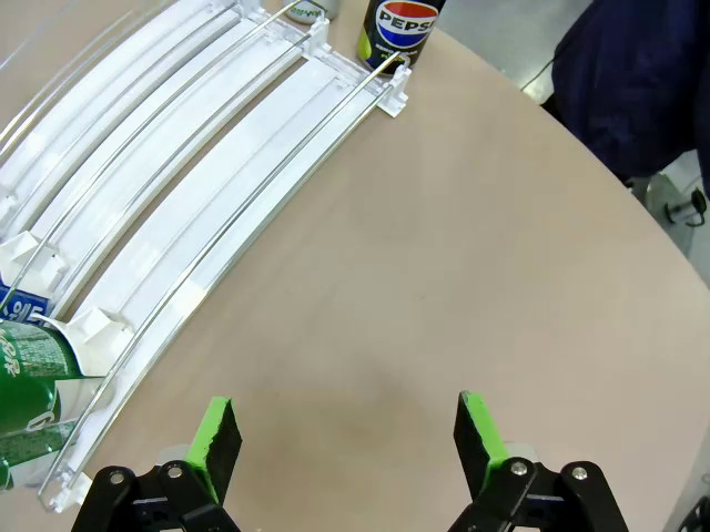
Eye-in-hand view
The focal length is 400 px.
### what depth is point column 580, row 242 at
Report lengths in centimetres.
30.2

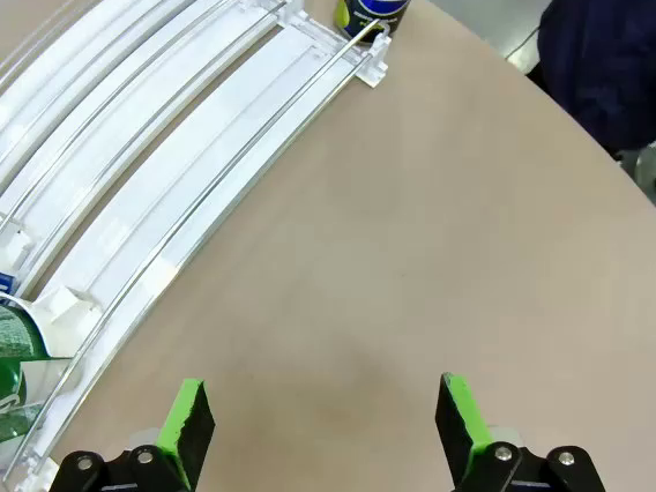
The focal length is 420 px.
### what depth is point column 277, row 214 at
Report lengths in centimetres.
26.4

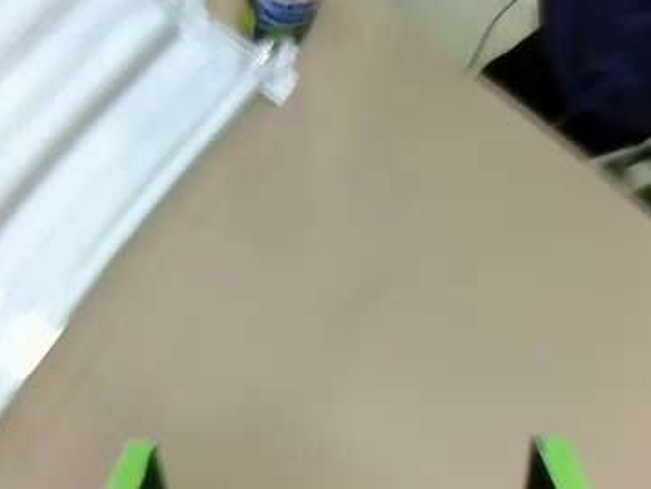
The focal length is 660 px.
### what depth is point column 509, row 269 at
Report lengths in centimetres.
44.5

